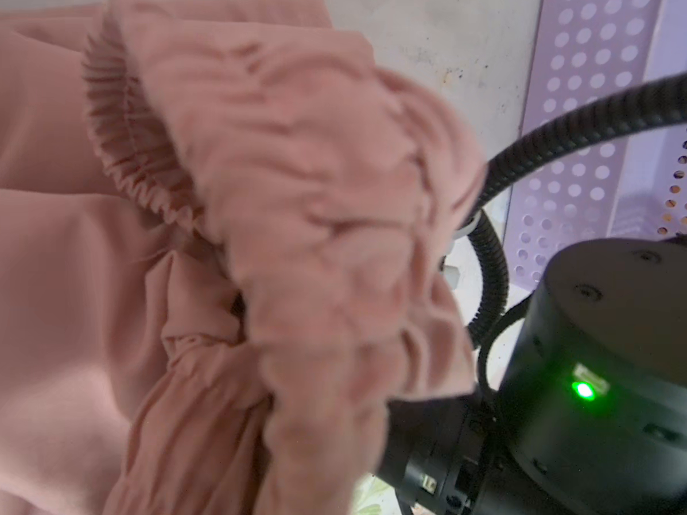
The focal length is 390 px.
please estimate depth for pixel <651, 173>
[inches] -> 20.2 inches
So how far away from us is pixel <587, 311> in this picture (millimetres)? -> 118 millimetres
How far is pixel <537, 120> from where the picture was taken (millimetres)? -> 362 millimetres
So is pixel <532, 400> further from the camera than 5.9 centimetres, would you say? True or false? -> true
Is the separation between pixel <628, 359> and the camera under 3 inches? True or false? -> false
